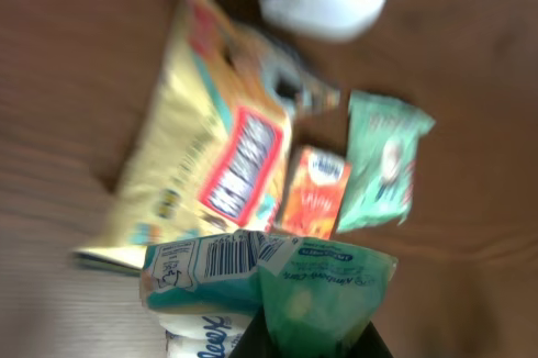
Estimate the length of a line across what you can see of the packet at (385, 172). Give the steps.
True size ≈ 12.1 cm
Edge pixels: (381, 223), (393, 98)
Size in the image = √((393 − 381)² + (223 − 98)²) = 126 px
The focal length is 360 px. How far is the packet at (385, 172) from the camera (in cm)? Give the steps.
Distance = focal length × true size / size in the image = 360 × 12.1 / 126 = 34.6 cm
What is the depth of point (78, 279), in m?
0.27
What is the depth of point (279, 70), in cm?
23.1
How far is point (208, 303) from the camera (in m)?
0.10
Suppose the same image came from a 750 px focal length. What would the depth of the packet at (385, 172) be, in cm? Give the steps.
Distance = focal length × true size / size in the image = 750 × 12.1 / 126 = 72.0 cm
